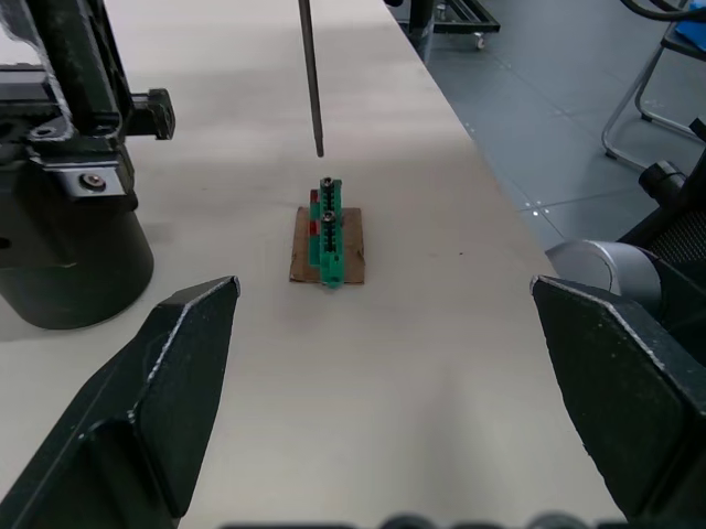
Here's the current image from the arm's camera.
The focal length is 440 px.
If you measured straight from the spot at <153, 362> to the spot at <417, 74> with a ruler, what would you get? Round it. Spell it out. twenty-five centimetres
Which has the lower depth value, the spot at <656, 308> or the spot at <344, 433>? the spot at <344, 433>
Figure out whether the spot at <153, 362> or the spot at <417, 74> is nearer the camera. the spot at <153, 362>
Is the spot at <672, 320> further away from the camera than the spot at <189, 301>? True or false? true
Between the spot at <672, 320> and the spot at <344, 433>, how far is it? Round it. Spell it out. twenty-eight centimetres
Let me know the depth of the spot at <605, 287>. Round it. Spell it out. thirty centimetres
